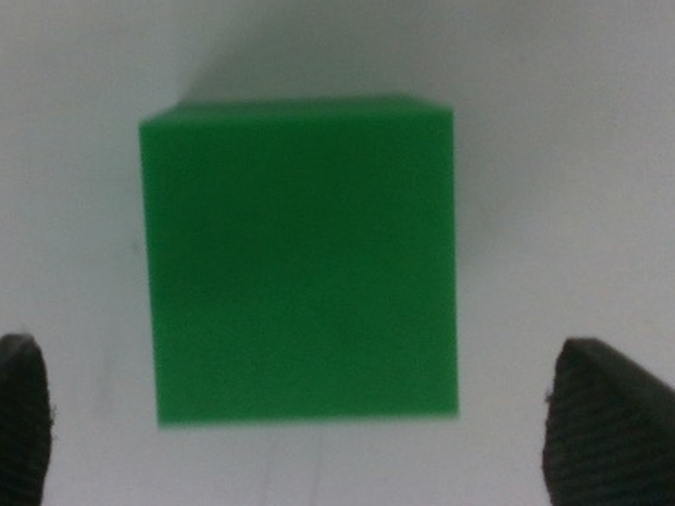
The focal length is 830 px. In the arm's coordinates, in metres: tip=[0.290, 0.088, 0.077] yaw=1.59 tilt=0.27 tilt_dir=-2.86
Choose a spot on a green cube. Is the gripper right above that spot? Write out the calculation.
Green cube: at (298, 266)
Spot straight below the gripper: (302, 351)
Gap right in the image ≈ -0.001 m
Gap up in the image ≈ 0.015 m
Image right, in the arm's axes = (cos(yaw), sin(yaw)) = (cos(1.59), sin(1.59)) = (-0.019, 1.000)
Image up, in the arm's axes = (-sin(yaw), cos(yaw)) = (-1.000, -0.019)
Move = gap right · image right + gap up · image up = -0.001 · (-0.019, 1.000) + 0.015 · (-1.000, -0.019) = (-0.015, -0.001) m
Goal = tip + move = (0.290, 0.088) + (-0.015, -0.001) = (0.275, 0.087) m
Length of the move = √((-0.015)² + (-0.001)²) = 0.015 m
Lined up (within 0.02 m)? 0.015 < 0.02, so yes
